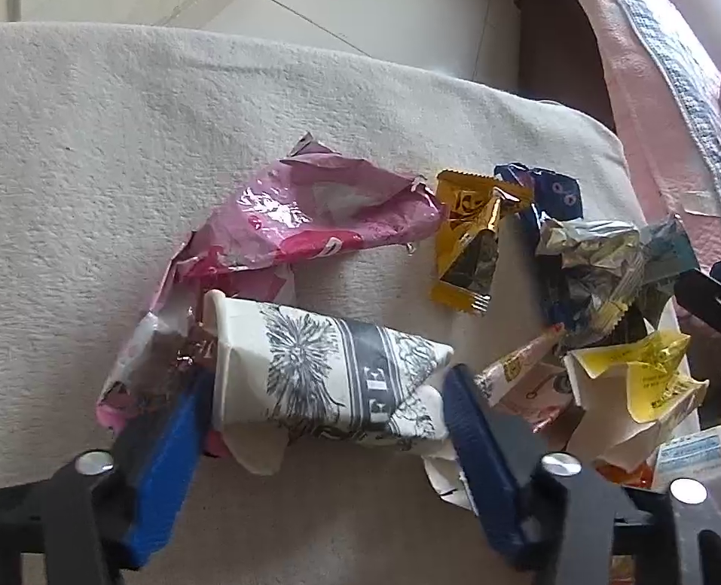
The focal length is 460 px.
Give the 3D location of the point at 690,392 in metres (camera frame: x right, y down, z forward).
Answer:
(0.169, 0.054, 0.189)

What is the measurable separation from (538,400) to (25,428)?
19.5 cm

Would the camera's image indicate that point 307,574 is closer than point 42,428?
No

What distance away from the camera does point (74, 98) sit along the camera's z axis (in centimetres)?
16.1

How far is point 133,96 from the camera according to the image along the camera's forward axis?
0.575 feet

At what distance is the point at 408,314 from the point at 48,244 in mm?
153

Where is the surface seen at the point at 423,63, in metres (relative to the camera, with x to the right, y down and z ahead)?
(0.166, -0.578, 1.069)

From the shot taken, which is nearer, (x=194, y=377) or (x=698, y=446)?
(x=194, y=377)

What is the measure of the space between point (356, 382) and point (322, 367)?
11 millimetres

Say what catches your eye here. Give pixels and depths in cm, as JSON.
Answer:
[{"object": "pink wrapper", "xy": [315, 219], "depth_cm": 16.1}, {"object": "white cloth-covered table", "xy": [29, 174], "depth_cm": 14.3}, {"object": "crushed white paper cup", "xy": [330, 377], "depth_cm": 12.0}, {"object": "gold wrapper", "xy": [469, 242], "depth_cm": 19.5}]

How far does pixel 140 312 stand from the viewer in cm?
15.2

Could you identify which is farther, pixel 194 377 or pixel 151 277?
pixel 151 277

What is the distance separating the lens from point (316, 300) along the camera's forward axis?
0.19 metres

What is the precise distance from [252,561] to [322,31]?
41.55 inches

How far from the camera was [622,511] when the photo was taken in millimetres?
69

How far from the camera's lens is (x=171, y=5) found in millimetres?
619

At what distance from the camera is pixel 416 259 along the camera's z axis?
219 millimetres

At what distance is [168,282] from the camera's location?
0.13m
